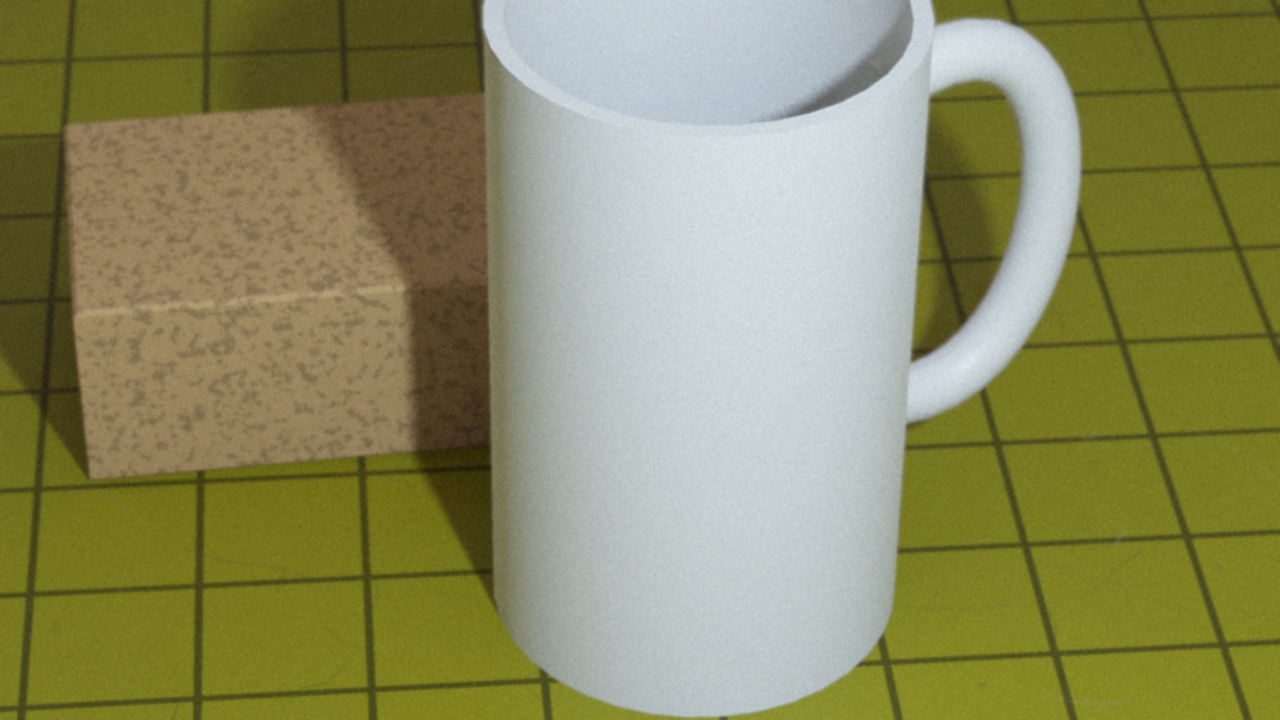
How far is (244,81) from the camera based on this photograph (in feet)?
2.375

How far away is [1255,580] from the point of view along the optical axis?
601 mm

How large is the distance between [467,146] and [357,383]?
0.052 m

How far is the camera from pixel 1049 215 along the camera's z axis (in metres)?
0.585

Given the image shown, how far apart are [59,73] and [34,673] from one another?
184mm

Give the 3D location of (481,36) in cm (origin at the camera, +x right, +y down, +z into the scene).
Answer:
(-3.3, -6.7, 73.9)

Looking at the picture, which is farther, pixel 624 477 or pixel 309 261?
pixel 309 261

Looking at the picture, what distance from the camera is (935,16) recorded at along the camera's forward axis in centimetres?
74.7

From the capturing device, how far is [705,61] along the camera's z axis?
57.4 centimetres

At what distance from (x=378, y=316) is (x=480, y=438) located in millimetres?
33

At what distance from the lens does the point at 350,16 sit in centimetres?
74.5

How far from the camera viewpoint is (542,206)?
52.5cm

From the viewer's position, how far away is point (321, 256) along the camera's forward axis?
611 millimetres

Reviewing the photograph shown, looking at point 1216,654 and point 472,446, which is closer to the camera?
point 1216,654

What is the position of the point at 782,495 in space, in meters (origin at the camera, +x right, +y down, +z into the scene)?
(0.022, 0.021, 0.548)

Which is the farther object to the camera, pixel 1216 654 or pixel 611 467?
pixel 1216 654

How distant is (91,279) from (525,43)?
10.0 cm
